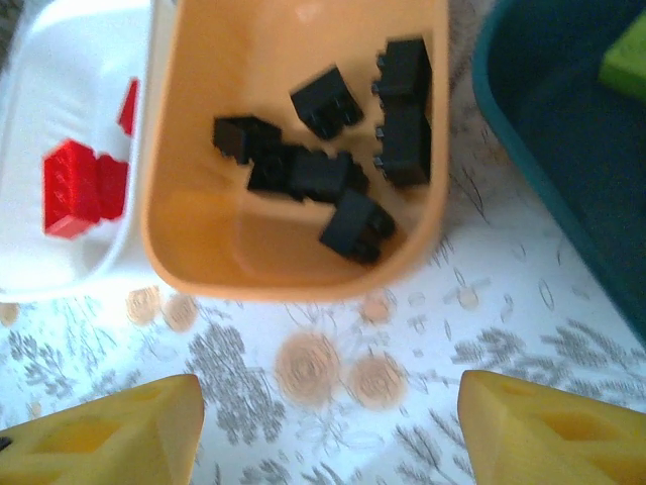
Operator: If the photo were rotated a quarter turn counterclockwise, would the orange plastic tray at (203, 244) end up nearer the top or bottom?
1: bottom
2: top
Robot: 1
Operator: Does dragging the dark teal plastic tray at (545, 121) rightward take it away from the middle of the image?
1: yes
2: no
Robot: 1
